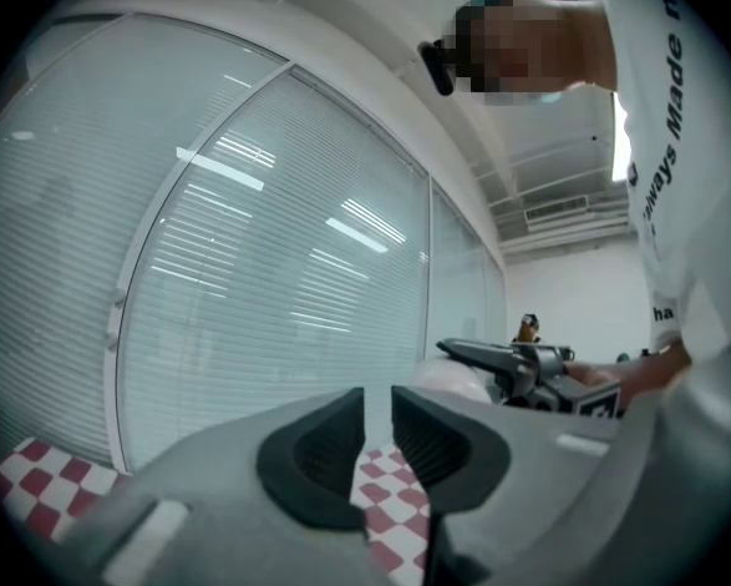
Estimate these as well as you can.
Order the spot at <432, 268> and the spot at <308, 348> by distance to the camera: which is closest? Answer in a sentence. Of the spot at <432, 268> and the spot at <308, 348>, the shallower in depth is the spot at <308, 348>.
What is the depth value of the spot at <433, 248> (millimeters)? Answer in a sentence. The spot at <433, 248> lies at roughly 1114 millimetres from the camera.
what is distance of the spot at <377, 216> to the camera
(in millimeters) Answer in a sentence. Along the camera's viewing axis, the spot at <377, 216> is 839 millimetres out.
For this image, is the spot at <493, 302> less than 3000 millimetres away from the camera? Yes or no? yes
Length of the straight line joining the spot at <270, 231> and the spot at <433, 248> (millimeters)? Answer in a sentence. distance from the spot at <270, 231> to the spot at <433, 248> is roughly 930 millimetres
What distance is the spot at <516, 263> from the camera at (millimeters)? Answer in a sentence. Measured from the camera, the spot at <516, 263> is 2615 millimetres away.
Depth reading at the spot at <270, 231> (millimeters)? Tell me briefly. The spot at <270, 231> is at a depth of 526 millimetres.
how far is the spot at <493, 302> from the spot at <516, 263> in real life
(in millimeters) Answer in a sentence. The estimated distance from the spot at <493, 302> to the spot at <516, 263> is 1395 millimetres.
